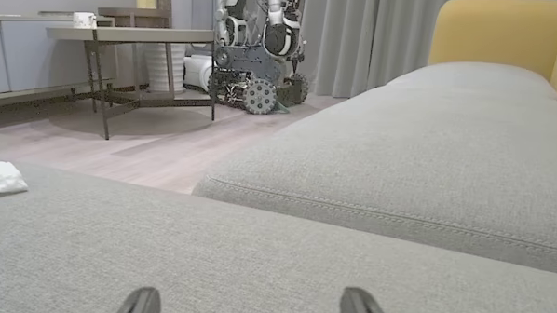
Q1. How far off is pixel x=75, y=132 from whoever took this picture? Roughly is fine.
A1. 7 ft.

Q2. From the camera, how far is pixel x=179, y=10? Roughly is fine.
A2. That's 13 ft.

Q3. Depth-wise, pixel x=507, y=17 or pixel x=409, y=47: which comes first?
A3. Pixel x=507, y=17, it seems.

Q4. Tell me how far it is between pixel x=61, y=41 and pixel x=75, y=132. Roughly is fine.
A4. About 2 ft apart.

Q5. Say how much deeper pixel x=61, y=41 sits than pixel x=493, y=80. Roughly is fine.
A5. Close to 3 ft.

Q6. I need to know if pixel x=482, y=235 is closer than 3 ft to the camera. Return a boolean.
A6. true

Q7. how far between pixel x=409, y=47 and pixel x=493, y=80
Roughly is fine.
A7. Approximately 7 ft.

